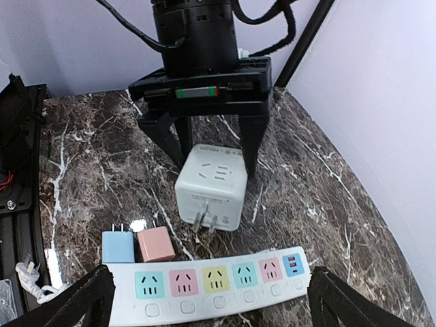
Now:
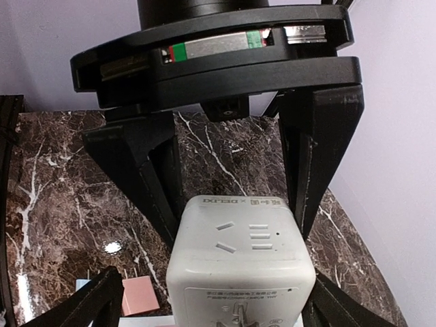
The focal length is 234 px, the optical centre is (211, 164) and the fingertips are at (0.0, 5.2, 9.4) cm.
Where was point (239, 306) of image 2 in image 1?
[206, 204]
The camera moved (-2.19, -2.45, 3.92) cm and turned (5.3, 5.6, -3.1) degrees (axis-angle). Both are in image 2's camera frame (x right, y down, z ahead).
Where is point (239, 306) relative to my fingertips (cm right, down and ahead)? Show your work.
In image 1: (206, 204)
Lens distortion: too large to triangulate
Depth ≈ 7.8 cm
Right of the camera ≈ 1.1 cm
Down from the camera ≈ 5.4 cm
Offset = (right, down, depth) - fingertips = (1.1, 5.4, 7.8) - (0.0, 5.2, 9.4) = (1.1, 0.2, -1.6) cm
Would the fingertips close on that exact spot? yes
